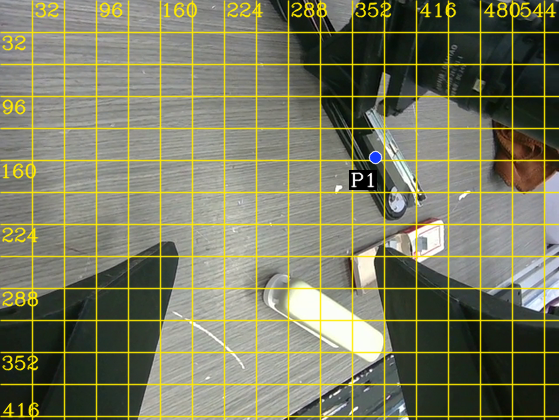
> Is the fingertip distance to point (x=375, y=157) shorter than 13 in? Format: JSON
{"answer": true}
